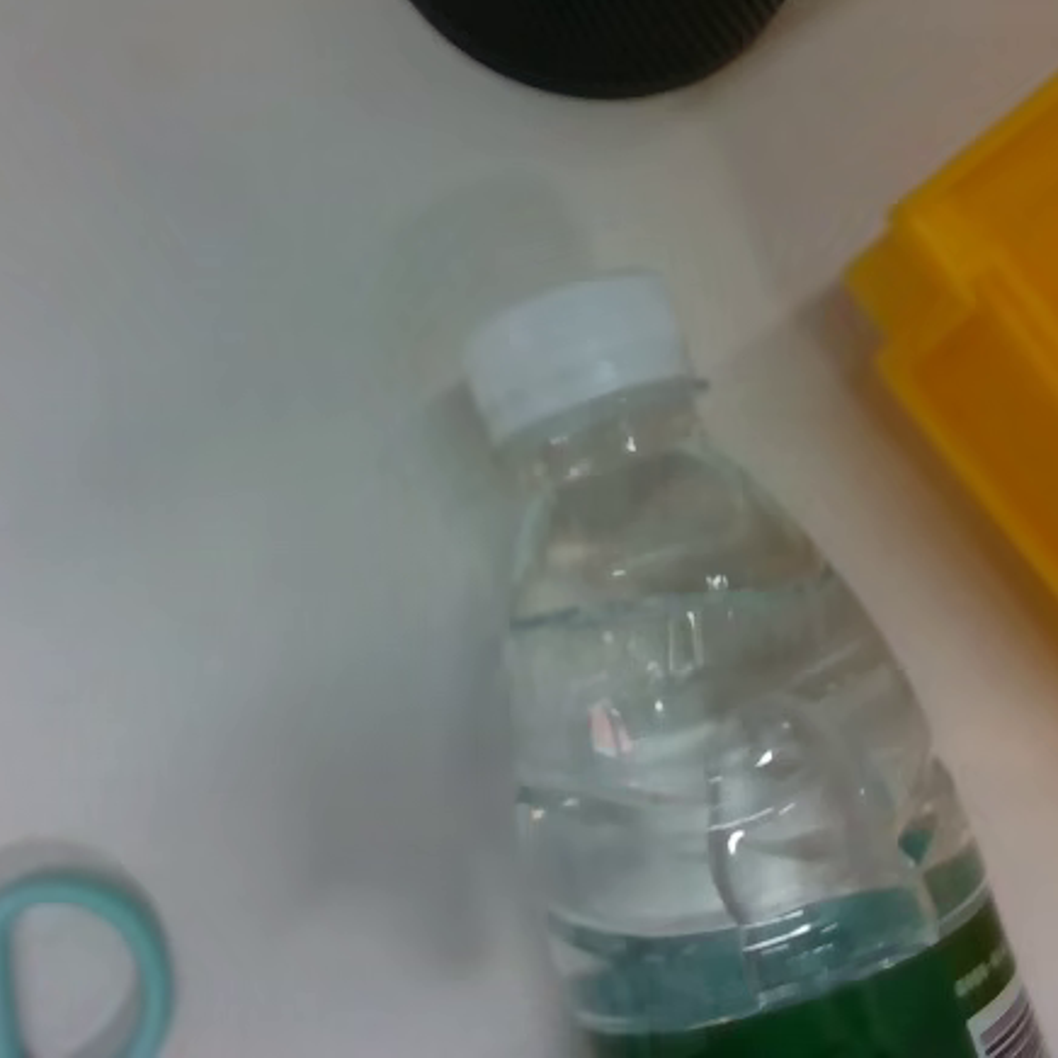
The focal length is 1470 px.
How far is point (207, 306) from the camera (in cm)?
23.7
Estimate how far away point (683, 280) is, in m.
0.25
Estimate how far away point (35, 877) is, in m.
0.22
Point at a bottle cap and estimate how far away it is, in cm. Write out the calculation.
Pixel: (603, 336)
Edge pixels: (472, 385), (674, 316)
Size in pixels = sqrt((674 - 472)**2 + (385 - 316)**2) = 213 px
Actual size ~ 3.0 cm
Depth = focal length * actual size / size in pixels = 1470 * 3.0 / 213 = 20.7 cm
